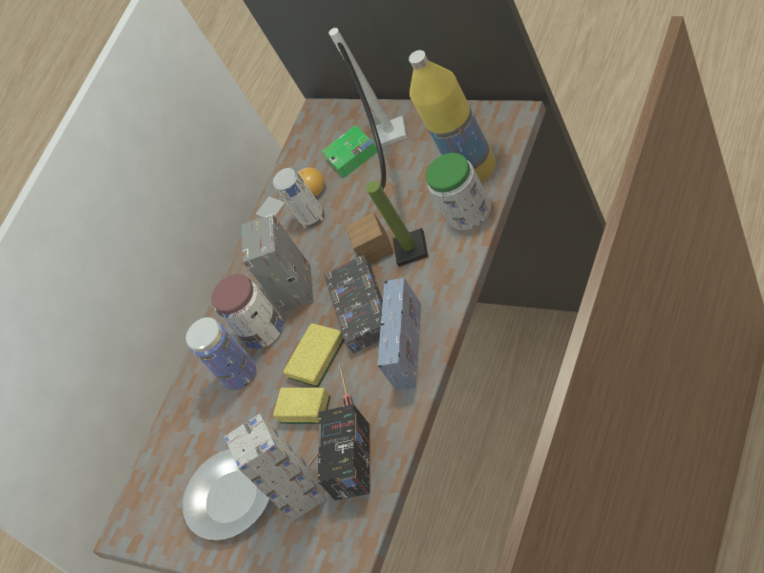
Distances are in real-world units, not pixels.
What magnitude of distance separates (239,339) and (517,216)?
779 mm

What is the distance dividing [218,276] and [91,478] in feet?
1.793

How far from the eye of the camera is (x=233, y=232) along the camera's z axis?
286.9 cm

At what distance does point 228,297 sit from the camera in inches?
91.83

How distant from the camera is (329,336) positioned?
233.6 cm

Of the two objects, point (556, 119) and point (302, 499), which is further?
point (556, 119)

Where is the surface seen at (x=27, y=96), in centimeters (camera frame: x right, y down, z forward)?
(-127.8, -68.3, 461.9)

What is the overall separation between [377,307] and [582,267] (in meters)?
0.836

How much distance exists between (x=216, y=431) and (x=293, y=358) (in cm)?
19.5

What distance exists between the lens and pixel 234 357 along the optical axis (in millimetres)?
2320

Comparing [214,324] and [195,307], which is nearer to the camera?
[214,324]

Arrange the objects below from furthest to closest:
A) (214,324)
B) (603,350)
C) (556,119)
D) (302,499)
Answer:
1. (556,119)
2. (214,324)
3. (302,499)
4. (603,350)

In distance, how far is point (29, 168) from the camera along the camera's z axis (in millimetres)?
4374

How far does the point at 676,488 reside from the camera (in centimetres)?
238.8

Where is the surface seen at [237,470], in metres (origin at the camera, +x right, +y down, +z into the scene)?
(-0.256, 0.326, 2.271)

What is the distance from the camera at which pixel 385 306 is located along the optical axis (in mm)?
2244

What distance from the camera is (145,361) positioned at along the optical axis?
2.642 meters
